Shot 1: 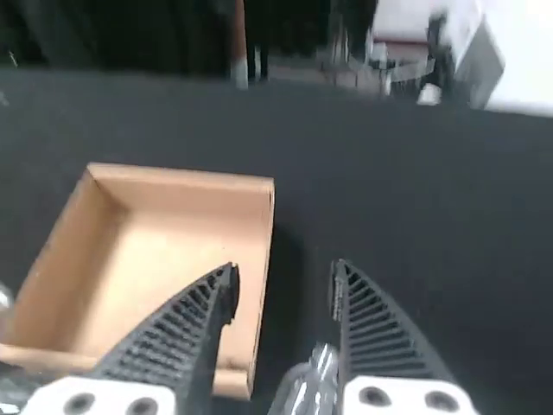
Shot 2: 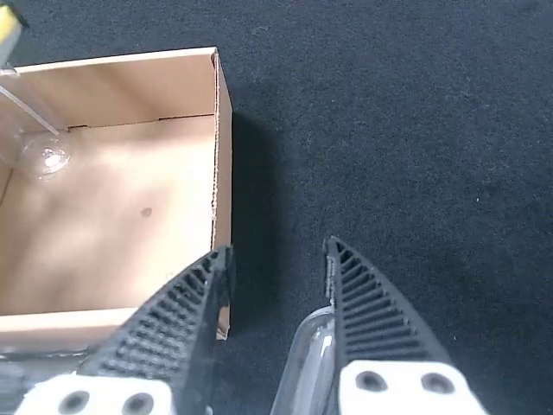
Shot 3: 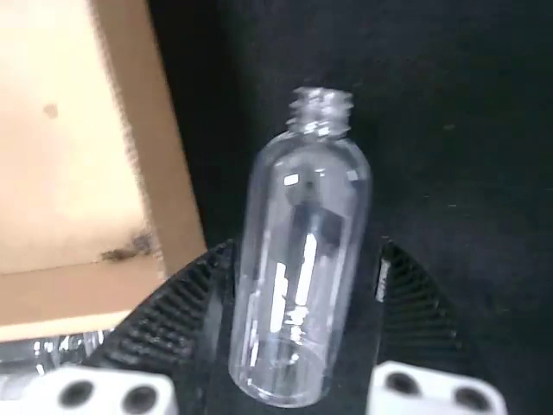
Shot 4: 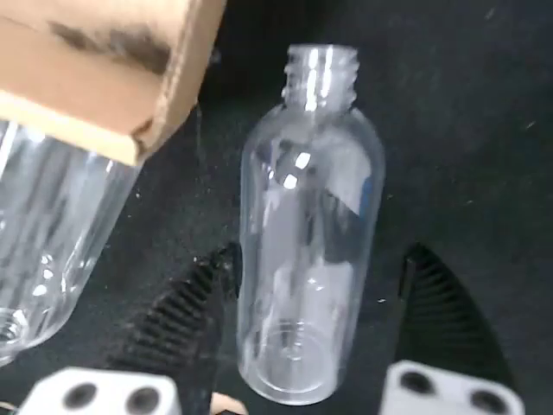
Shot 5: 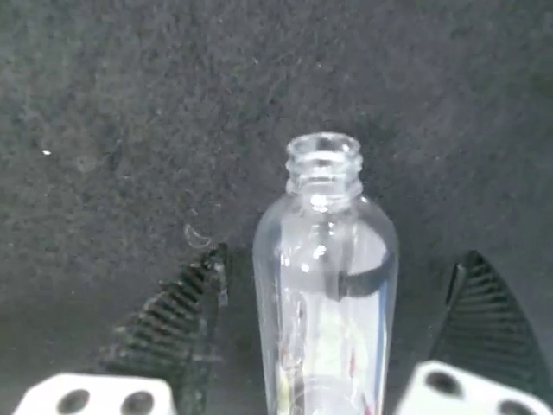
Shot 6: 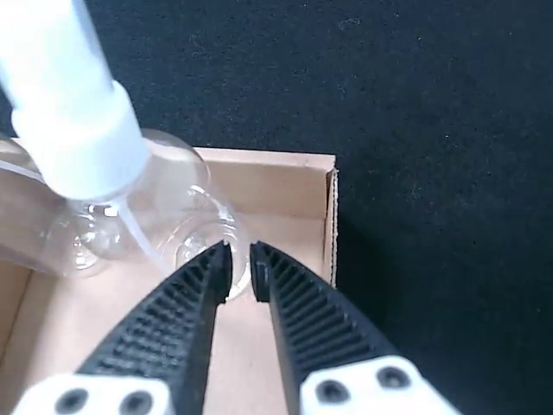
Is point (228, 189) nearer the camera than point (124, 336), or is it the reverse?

point (124, 336)

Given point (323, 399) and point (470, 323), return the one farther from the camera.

point (470, 323)

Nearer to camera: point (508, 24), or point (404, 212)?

point (404, 212)

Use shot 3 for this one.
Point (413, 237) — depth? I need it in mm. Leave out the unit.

159

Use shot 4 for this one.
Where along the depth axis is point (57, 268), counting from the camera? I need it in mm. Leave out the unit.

147

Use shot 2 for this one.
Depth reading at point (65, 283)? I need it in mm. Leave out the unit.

217

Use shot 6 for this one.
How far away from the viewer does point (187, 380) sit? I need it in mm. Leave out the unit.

81

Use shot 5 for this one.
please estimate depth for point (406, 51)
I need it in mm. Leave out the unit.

110

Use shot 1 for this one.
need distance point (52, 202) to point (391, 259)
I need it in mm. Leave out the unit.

294

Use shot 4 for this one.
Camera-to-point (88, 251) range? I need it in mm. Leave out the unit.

149

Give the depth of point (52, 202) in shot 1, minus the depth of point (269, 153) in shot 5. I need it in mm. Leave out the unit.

227

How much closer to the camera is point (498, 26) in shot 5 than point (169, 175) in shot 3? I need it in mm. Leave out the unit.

32

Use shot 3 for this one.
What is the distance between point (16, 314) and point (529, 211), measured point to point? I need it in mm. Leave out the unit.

191

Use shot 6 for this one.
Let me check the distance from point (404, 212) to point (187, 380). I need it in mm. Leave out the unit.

139

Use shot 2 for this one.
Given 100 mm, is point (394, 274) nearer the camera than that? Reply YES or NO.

NO

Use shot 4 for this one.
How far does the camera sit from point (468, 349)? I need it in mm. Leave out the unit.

83

